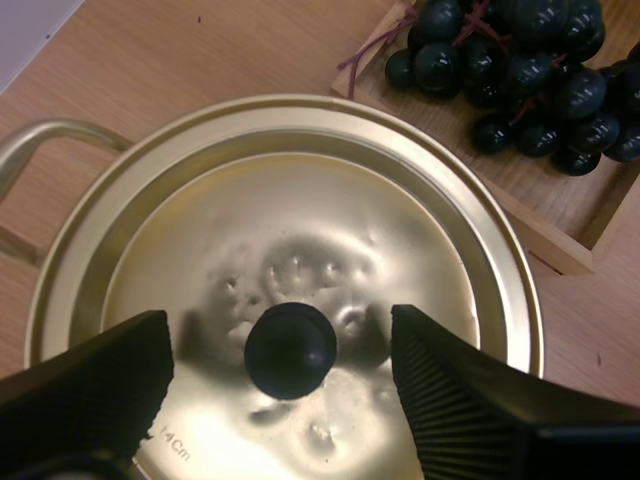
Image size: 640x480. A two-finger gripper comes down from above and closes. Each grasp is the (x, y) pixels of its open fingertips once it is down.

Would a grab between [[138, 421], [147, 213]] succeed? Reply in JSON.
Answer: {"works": false, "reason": "misses"}

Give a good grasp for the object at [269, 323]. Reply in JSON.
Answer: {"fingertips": [[218, 260], [348, 450]]}

